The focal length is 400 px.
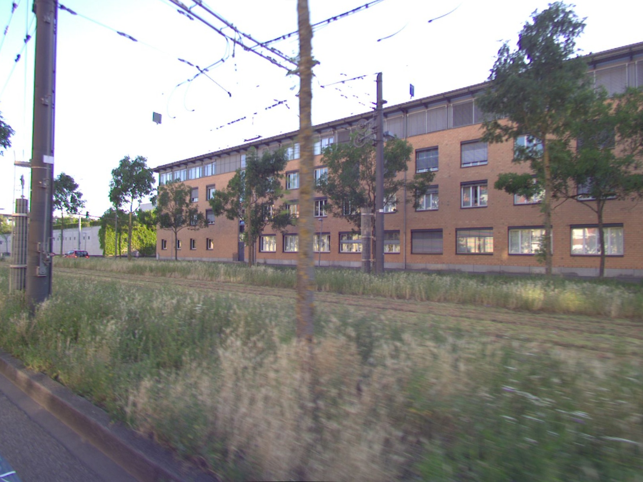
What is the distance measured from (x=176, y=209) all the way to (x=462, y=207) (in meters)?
31.9

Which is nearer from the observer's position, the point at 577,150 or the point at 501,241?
the point at 577,150

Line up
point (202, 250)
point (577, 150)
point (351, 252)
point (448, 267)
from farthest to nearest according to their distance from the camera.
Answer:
1. point (202, 250)
2. point (351, 252)
3. point (448, 267)
4. point (577, 150)

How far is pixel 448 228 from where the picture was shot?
32.7 metres

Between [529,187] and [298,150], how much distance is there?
21188 millimetres

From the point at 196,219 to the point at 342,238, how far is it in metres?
18.0

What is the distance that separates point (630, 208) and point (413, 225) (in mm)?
14043

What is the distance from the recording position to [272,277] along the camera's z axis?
16069mm

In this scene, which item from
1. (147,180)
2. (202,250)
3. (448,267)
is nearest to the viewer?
(147,180)

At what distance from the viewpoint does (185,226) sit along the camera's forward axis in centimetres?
4609

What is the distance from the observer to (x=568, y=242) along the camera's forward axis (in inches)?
1098

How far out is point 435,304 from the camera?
11.5 meters

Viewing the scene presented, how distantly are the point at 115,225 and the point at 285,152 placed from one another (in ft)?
196

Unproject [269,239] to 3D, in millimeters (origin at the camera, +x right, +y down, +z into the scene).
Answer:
(-5977, -145, 45542)

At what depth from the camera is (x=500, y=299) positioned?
10658 millimetres

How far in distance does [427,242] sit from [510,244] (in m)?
6.21

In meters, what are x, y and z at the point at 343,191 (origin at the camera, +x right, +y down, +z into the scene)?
(1.64, -3.64, 30.42)

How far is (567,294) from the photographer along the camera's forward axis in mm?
10133

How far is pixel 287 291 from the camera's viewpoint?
48.2ft

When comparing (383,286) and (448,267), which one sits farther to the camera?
(448,267)

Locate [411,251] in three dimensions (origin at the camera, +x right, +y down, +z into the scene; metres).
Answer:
(7.57, 0.84, 34.75)

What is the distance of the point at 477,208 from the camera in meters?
31.7

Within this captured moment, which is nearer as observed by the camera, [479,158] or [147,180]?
[147,180]
